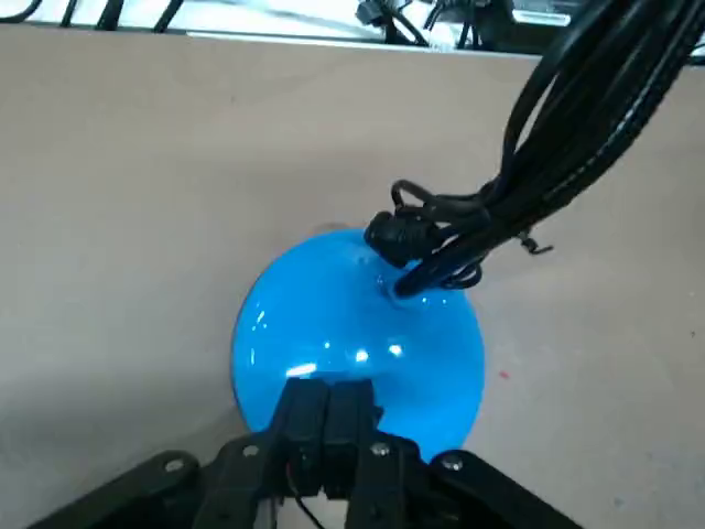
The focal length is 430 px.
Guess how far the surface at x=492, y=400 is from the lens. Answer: Approximately 252 mm.
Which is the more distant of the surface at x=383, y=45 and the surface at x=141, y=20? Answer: The surface at x=383, y=45.
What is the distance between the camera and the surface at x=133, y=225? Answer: Approximately 221 mm.
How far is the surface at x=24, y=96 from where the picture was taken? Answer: Approximately 223 mm.
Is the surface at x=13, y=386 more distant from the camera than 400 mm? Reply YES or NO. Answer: NO.
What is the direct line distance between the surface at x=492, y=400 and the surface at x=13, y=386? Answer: Approximately 243 mm.
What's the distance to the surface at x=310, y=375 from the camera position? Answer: Approximately 221 mm.
